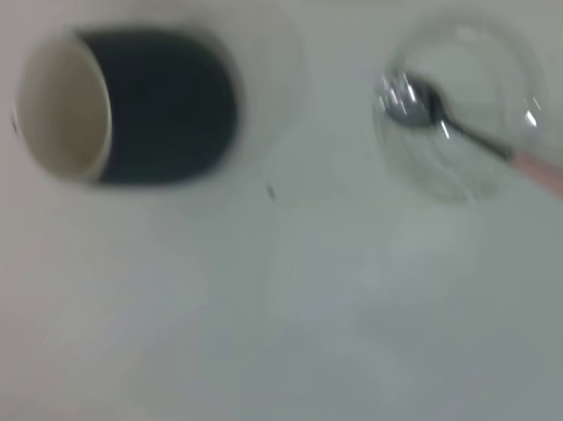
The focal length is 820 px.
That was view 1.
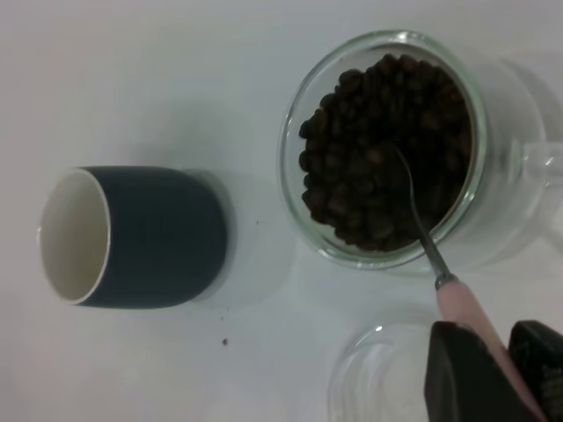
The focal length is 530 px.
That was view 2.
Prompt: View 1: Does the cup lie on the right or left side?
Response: Left.

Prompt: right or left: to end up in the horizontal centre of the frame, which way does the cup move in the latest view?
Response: Right.

